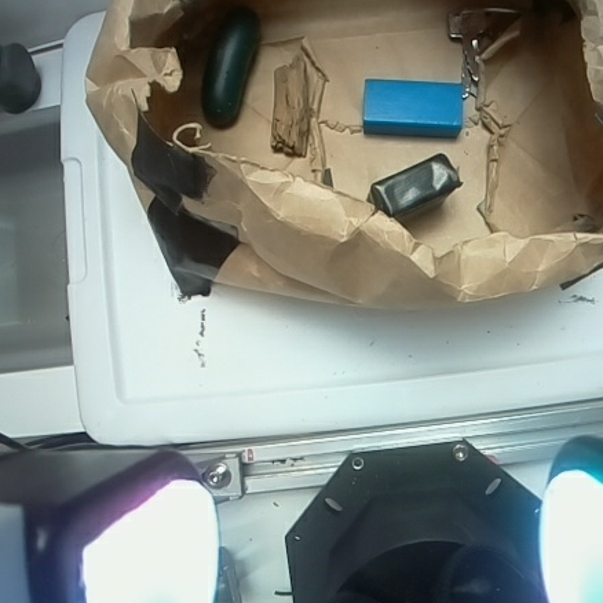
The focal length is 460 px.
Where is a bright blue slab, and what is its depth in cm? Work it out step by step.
Location: (413, 106)
Endpoints: (362, 107), (463, 111)
Span in pixels = sqrt((463 - 362)^2 + (111 - 107)^2) = 101 px
Physical span: about 6.2 cm
Depth = focal length * physical span / span in pixels = 460 * 6.2 / 101 = 28.2 cm
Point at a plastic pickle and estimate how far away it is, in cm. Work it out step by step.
Location: (230, 65)
Endpoints: (206, 60), (250, 72)
Span in pixels = sqrt((250 - 206)^2 + (72 - 60)^2) = 46 px
Physical span: about 2.8 cm
Depth = focal length * physical span / span in pixels = 460 * 2.8 / 46 = 28.0 cm
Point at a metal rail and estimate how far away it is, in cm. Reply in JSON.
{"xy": [522, 430], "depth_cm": 28.3}
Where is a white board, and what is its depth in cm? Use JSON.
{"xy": [384, 368], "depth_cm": 28.5}
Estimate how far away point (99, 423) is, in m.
0.287
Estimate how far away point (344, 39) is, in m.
0.293
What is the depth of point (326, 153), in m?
0.291
